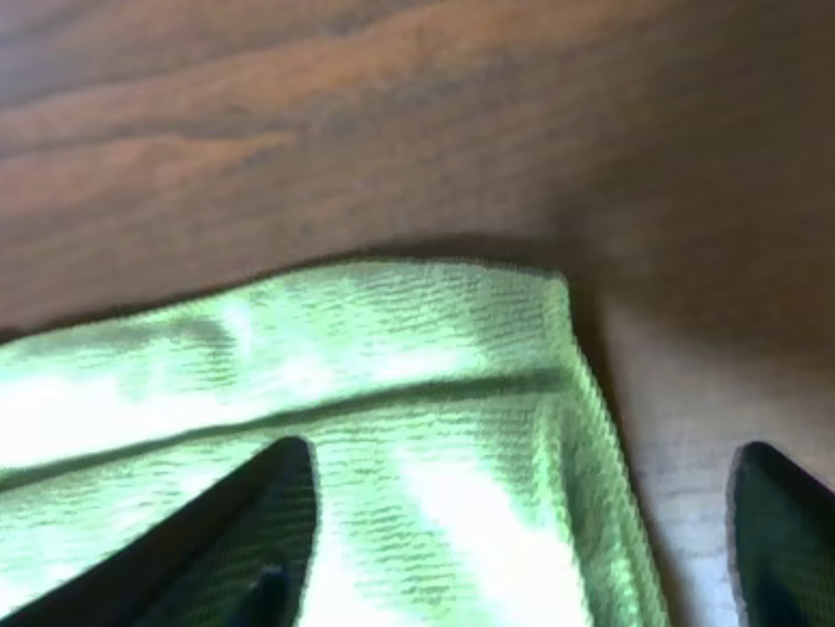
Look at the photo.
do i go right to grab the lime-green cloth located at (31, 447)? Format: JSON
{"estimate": false}
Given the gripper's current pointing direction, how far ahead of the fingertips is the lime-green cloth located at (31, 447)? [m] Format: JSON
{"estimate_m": 0.054}
